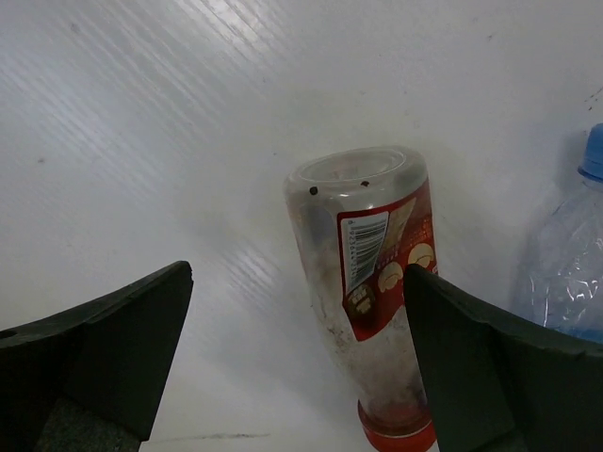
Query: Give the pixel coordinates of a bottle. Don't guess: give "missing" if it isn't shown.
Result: x=369, y=311
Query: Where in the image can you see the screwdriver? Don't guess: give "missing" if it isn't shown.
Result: missing
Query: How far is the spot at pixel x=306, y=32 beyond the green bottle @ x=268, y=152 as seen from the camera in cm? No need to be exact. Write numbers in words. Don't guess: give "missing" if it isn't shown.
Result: missing
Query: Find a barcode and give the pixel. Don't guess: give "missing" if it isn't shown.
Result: x=364, y=249
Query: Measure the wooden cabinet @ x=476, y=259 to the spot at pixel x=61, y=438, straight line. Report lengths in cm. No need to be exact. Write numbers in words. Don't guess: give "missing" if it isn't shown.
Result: missing
